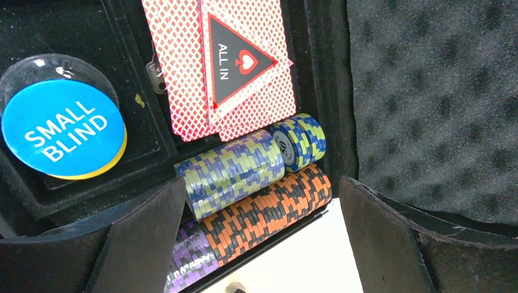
Operator: For alignment with the blue button, is a rightward move of the end effector required?
A) Yes
B) No
Robot: B)
